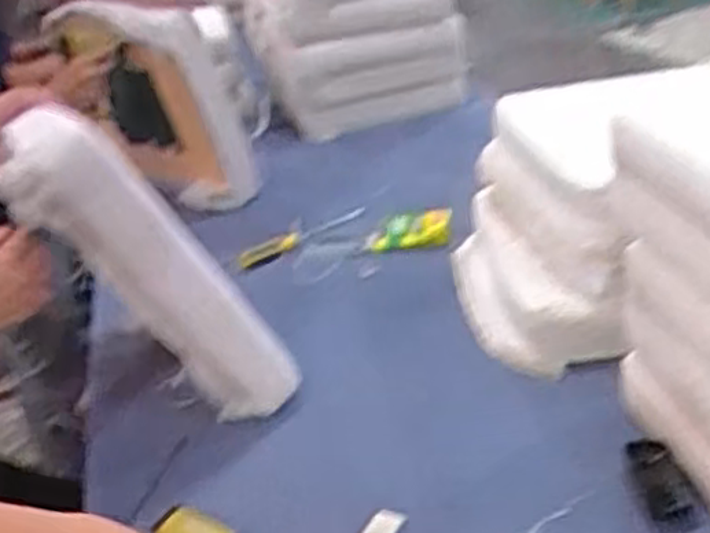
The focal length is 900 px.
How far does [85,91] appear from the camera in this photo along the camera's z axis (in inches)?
76.45

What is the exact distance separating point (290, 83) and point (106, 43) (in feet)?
1.936

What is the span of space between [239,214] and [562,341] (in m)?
0.886

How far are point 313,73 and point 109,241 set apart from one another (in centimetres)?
125.9

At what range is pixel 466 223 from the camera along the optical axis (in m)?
1.592

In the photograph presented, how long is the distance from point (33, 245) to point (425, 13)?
133.1 centimetres

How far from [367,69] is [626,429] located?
126.8 centimetres

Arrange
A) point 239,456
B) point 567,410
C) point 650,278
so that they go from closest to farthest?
point 650,278 → point 567,410 → point 239,456

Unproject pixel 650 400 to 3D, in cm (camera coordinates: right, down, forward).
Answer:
(36.0, 16.3, 109.7)

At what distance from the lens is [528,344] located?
51.29 inches

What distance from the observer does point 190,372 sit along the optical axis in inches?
50.58

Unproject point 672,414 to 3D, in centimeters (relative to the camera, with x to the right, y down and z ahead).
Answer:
(36.9, 17.2, 104.9)

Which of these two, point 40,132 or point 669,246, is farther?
point 40,132

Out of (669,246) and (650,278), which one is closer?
(669,246)

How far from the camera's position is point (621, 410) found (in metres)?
1.146

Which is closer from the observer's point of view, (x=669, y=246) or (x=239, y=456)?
(x=669, y=246)

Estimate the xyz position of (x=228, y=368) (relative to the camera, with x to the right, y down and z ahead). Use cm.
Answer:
(-17.0, 13.8, 121.7)

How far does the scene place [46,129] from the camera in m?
1.050

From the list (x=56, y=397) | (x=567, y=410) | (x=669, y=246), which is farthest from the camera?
(x=56, y=397)

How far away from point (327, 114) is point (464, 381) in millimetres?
1144

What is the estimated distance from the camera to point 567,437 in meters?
1.118

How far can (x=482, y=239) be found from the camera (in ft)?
4.922

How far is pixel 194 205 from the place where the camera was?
1929 millimetres
